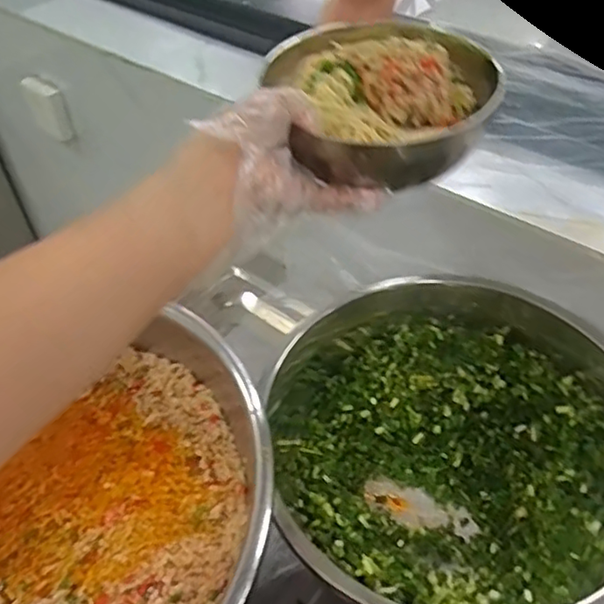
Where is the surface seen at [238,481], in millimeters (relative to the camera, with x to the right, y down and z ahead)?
(-59, 167, 565)

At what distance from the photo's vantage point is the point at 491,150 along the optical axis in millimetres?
661

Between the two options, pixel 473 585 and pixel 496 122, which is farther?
pixel 496 122

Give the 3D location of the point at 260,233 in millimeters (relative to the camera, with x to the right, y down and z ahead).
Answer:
(-24, -40, 358)

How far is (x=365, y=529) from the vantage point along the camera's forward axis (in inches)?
23.93

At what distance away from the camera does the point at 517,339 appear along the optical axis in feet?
2.199

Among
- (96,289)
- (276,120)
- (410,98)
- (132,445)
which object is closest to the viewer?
(96,289)

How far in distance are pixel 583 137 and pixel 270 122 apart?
430mm

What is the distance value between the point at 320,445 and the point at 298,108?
377 mm

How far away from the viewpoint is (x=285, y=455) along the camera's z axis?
2.029 feet

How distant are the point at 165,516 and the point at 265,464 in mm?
125

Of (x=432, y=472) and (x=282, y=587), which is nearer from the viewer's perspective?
(x=282, y=587)

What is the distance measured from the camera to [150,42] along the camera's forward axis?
112.7 centimetres

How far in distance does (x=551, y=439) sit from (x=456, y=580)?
16.7cm

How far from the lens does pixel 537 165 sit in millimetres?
649

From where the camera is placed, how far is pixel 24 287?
0.973 ft

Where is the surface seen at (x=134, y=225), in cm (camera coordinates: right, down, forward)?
(-9.1, -4.2, 33.2)

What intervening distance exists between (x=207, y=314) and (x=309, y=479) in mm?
316

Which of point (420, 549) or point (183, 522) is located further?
point (420, 549)

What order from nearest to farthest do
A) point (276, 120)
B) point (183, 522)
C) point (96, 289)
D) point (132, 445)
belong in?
1. point (96, 289)
2. point (276, 120)
3. point (183, 522)
4. point (132, 445)

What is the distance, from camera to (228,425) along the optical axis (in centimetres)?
61.0

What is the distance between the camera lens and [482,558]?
1.961ft

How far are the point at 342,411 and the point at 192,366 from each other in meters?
0.173
